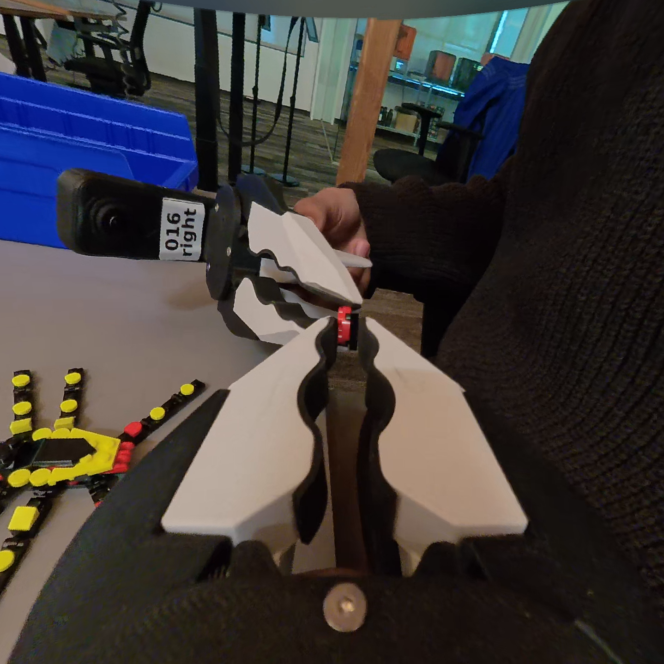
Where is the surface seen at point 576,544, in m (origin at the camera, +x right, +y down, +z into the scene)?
(0.041, 0.035, 0.057)

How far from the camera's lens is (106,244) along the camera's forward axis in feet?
0.742

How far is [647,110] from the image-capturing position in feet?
0.471

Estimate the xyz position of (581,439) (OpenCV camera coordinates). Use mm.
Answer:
(104, 45, 146)

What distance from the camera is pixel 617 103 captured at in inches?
6.35

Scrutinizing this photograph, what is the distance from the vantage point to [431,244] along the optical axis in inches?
12.30

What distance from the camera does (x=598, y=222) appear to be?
163 millimetres

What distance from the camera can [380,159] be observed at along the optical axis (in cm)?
213.2

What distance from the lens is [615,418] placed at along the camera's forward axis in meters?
0.137

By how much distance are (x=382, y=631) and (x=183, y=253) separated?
261 mm

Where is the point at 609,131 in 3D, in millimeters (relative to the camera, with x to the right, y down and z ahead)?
(123, -88, 163)

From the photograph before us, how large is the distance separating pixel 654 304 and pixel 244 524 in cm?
16.2

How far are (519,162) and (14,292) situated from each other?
1.269 feet

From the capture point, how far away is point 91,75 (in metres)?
3.052

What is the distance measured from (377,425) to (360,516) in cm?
5.8

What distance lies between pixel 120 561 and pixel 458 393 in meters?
0.076

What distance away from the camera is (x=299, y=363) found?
10.5 cm

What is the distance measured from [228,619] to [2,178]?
1.375 ft
